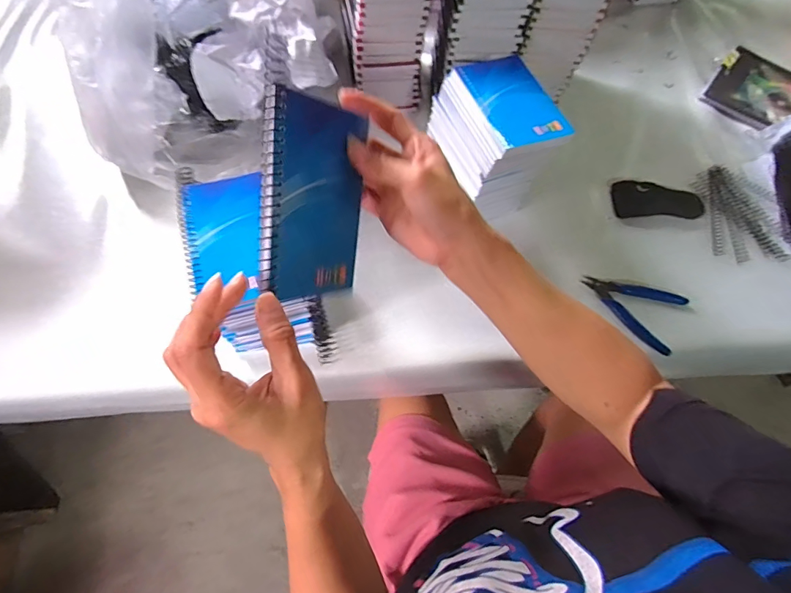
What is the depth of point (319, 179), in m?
0.28
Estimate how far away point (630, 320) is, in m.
0.50
